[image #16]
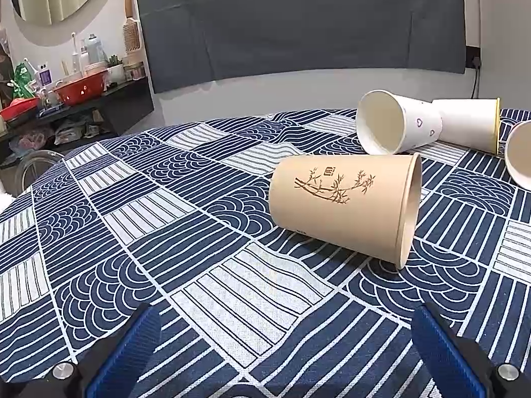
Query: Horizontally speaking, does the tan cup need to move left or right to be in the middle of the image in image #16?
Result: left
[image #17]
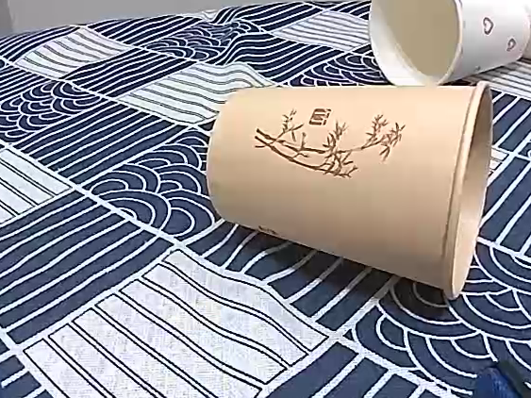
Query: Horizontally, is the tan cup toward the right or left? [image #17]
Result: right
